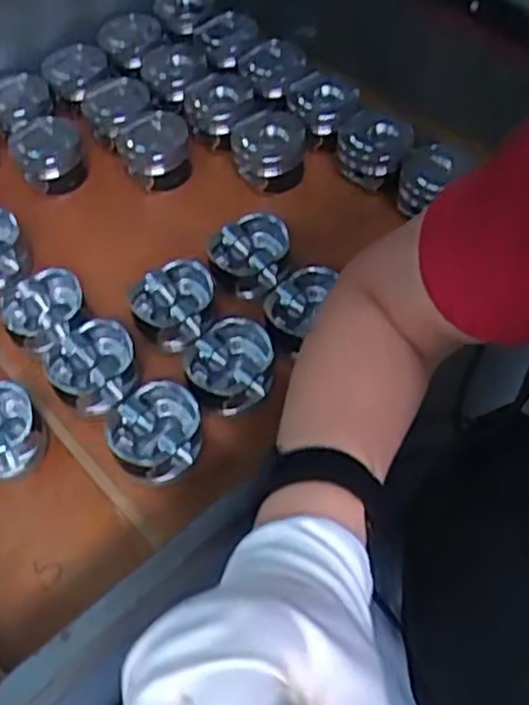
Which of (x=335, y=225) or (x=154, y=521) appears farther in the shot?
(x=335, y=225)

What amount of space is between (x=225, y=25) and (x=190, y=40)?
0.051m

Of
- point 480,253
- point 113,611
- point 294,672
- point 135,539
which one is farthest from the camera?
point 135,539

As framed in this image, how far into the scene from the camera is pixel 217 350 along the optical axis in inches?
27.61

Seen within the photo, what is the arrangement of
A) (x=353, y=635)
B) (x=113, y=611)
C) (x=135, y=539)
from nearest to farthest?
(x=353, y=635) → (x=113, y=611) → (x=135, y=539)

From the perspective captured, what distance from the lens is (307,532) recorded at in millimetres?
315

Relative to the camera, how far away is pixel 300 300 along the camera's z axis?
739 millimetres

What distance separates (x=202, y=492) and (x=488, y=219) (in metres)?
0.420

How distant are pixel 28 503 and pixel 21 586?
0.079 m

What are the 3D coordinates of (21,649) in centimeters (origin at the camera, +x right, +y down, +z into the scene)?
(-20.1, 24.4, 58.9)

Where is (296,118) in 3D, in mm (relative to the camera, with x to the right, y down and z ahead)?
(36, -269, 868)

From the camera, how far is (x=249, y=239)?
78.8 centimetres

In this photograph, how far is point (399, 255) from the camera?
1.420 ft

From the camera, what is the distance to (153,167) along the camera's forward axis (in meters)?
0.852

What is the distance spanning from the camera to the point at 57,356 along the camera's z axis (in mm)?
702

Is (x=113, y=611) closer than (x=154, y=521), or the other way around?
(x=113, y=611)

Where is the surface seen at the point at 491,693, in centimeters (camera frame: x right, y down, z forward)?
(9.1, 13.7, 29.6)

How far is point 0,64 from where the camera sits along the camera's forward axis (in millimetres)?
926

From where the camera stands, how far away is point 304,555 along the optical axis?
305mm

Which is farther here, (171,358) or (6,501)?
(171,358)

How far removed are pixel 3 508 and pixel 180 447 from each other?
0.184 meters

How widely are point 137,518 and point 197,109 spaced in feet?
1.617

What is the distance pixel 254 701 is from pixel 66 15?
34.44 inches
